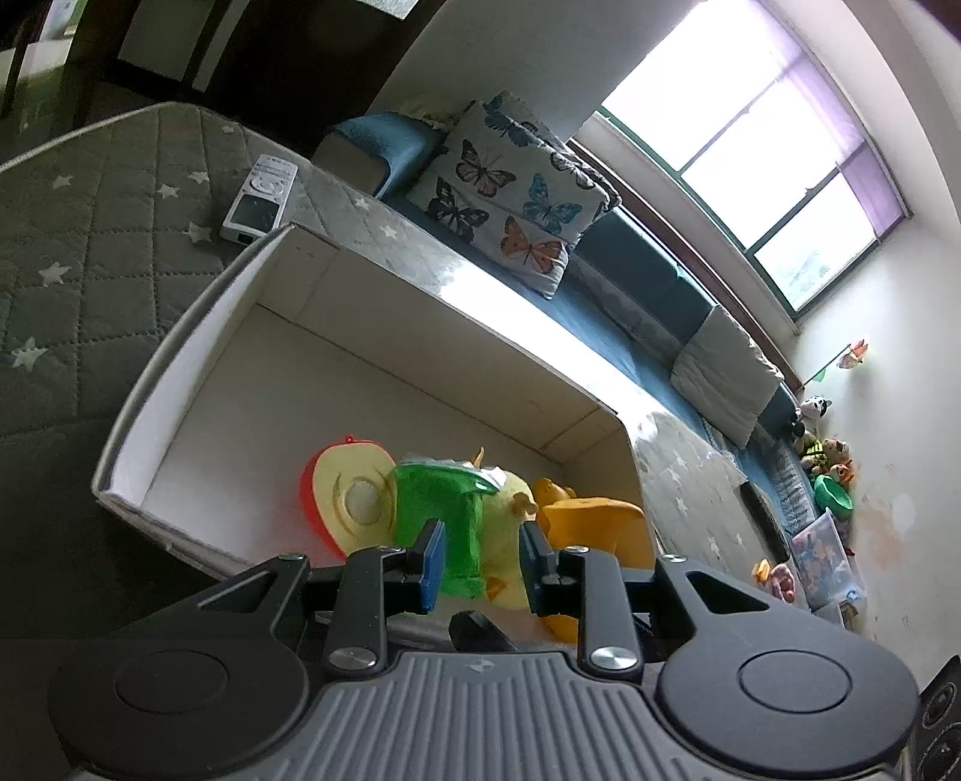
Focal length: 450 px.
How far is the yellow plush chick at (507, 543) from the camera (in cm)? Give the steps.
Actual size ≈ 7.0 cm
Endpoints: (505, 606), (510, 473)
Size in pixels = √((510 - 505)² + (606 - 473)²) = 133 px
Distance = focal length × actual size / size in pixels = 450 × 7.0 / 133 = 23.7 cm
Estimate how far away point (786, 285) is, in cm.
245.2
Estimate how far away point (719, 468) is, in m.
0.63
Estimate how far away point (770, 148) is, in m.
1.93
